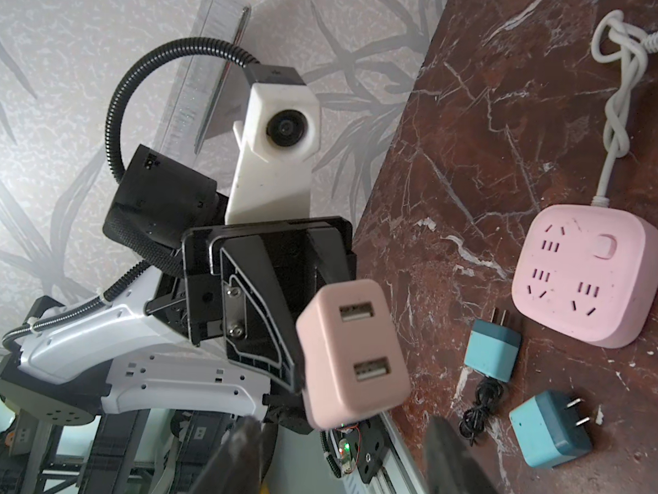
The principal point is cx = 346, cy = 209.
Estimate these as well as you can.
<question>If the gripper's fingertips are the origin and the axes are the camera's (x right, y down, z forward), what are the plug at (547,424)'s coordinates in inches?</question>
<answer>[6.4, 3.8, 7.6]</answer>
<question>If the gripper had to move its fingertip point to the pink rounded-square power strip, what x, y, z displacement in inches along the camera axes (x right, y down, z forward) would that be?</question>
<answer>[7.8, -0.9, 7.7]</answer>
